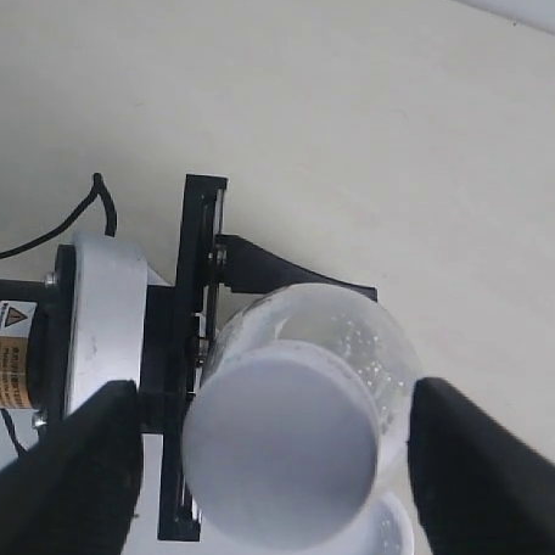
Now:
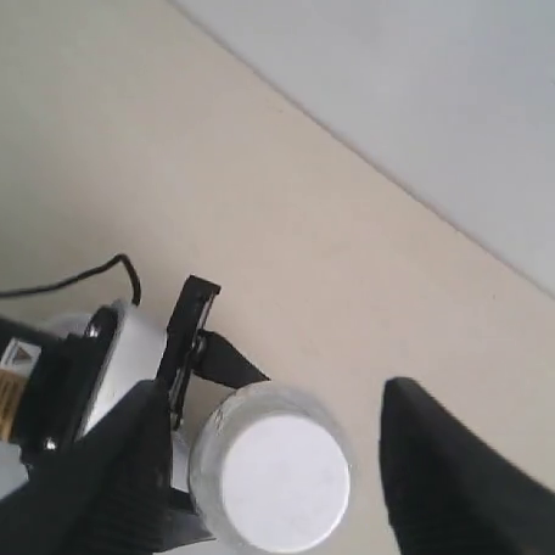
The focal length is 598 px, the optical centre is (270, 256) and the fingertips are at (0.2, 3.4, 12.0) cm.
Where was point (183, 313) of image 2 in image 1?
[191, 221]
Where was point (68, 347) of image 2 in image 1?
[46, 298]
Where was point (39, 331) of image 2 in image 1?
[34, 284]
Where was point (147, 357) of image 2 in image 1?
[126, 292]
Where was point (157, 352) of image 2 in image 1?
[138, 285]
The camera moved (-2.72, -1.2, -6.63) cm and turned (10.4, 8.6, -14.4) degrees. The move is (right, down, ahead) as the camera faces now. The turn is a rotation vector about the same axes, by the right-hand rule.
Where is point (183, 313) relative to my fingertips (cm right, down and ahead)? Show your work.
Match in image 1: (191, 221)
Lens distortion: small
Corrected for the turn = (191, 221) rotated by (-10.4, -8.6, 14.4) degrees = (95, 299)
Shift in x = 95 - 183 = -88 px
Pixels from centre = 95 - 270 = -175 px
Depth = (focal length × move right - pixels from centre × move ahead) / shift = (598 × (-2.72) - (-175) × (-6.63)) / (-88) = (-1626.56 - 1160.25) / (-88) = -2786.81 / (-88) = 31.7 cm
Right of the camera = (x - centre x) × depth / focal length = (183 - 270) × 31.7 / 598 = -4.6 cm
Down from the camera = (y - centre y) × depth / focal length = (313 - 256) × 31.7 / 598 = 3.0 cm
Offset = (right, down, depth) - fingertips = (-4.6, 3.0, 31.7) - (0.2, 3.4, 12.0) = (-4.8, -0.4, 19.7) cm
Between the fingers? no
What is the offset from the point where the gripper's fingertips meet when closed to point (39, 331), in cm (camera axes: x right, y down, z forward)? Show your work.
Match in image 1: (34, 284)
Lens distortion: small
Corrected for the turn = (34, 284) rotated by (-10.4, -8.6, 14.4) degrees = (-95, 322)
Shift in x = -95 - 39 = -134 px
Pixels from centre = -95 - 270 = -365 px
Depth = (focal length × move right - pixels from centre × move ahead) / shift = (598 × (-2.72) - (-365) × (-6.63)) / (-134) = (-1626.56 - 2419.95) / (-134) = -4046.51 / (-134) = 30.2 cm
Right of the camera = (x - centre x) × depth / focal length = (39 - 270) × 30.2 / 598 = -11.7 cm
Down from the camera = (y - centre y) × depth / focal length = (331 - 256) × 30.2 / 598 = 3.8 cm
Offset = (right, down, depth) - fingertips = (-11.7, 3.8, 30.2) - (0.2, 3.4, 12.0) = (-11.9, 0.4, 18.2) cm
Between the fingers? no
